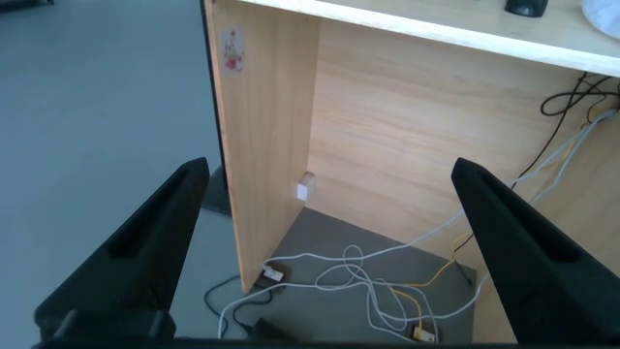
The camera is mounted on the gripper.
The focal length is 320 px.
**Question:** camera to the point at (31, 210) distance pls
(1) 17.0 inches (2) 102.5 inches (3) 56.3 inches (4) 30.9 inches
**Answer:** (3) 56.3 inches

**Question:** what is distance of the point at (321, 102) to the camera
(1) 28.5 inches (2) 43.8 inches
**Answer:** (2) 43.8 inches

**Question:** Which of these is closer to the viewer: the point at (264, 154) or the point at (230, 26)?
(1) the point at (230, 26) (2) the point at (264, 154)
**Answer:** (1) the point at (230, 26)

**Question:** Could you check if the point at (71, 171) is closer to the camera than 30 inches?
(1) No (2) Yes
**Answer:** (1) No

